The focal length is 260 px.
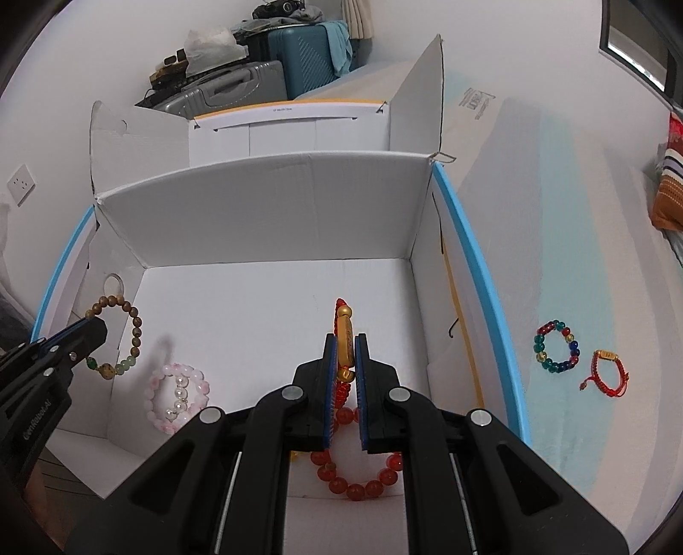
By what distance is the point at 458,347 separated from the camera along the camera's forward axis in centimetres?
14.2

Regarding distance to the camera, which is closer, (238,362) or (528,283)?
(238,362)

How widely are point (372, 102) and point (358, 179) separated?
261 millimetres

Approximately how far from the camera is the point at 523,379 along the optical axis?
187 millimetres

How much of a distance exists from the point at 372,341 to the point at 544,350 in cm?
17.7

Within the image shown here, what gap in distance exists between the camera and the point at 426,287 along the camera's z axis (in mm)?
208

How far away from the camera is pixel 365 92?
0.634 meters

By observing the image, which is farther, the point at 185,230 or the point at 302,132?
the point at 302,132

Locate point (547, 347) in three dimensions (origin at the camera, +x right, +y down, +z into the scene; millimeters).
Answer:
(200, 70, 202)

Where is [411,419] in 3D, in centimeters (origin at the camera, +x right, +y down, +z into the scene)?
(1.7, 3.9, 6.4)

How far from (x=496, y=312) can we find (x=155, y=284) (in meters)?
0.328

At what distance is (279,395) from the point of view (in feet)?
0.239

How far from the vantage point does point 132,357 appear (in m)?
0.142

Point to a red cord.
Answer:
(345, 342)

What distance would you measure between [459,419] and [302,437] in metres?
0.047

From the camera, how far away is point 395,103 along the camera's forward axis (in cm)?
31.7

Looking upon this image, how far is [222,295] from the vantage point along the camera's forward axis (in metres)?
0.242

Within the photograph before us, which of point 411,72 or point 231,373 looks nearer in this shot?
point 231,373

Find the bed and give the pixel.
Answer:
(598, 256)

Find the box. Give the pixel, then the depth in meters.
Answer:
[265, 222], 0.221 meters
